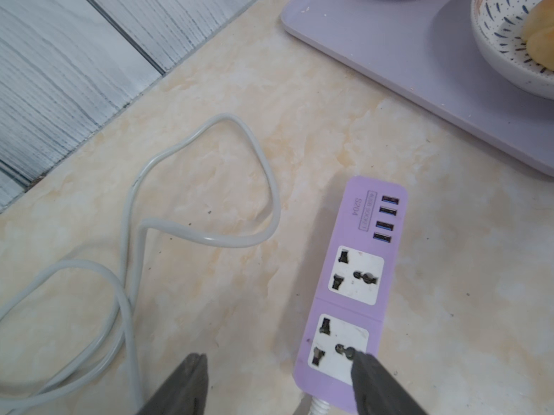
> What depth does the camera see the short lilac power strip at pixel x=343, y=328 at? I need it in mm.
approx. 149 millimetres
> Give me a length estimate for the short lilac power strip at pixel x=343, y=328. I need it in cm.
approx. 14.3 centimetres
